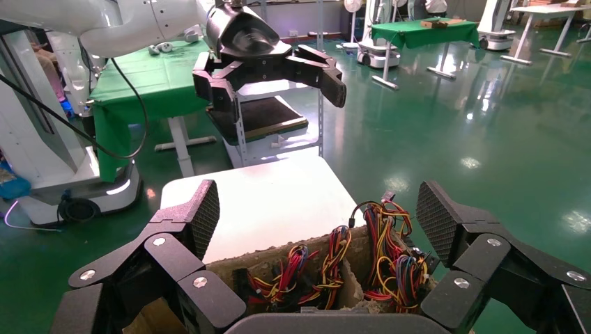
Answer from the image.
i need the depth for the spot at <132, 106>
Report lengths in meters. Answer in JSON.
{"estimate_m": 1.3}

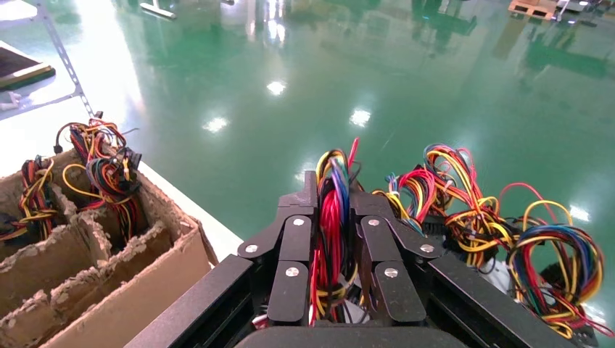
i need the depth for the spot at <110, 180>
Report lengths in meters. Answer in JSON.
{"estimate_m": 0.4}

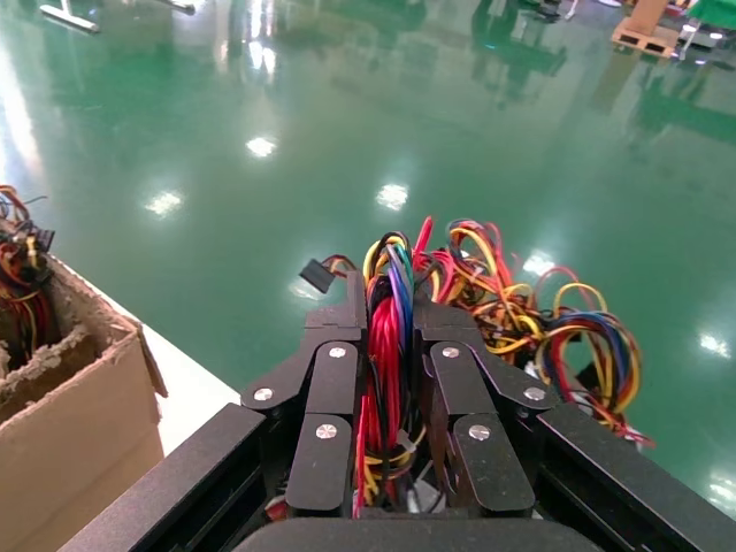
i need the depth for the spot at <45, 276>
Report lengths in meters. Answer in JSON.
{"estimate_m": 0.5}

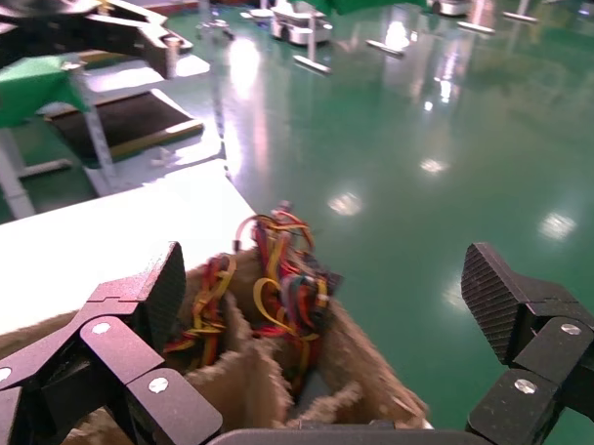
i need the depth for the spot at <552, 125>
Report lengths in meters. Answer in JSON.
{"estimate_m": 2.9}

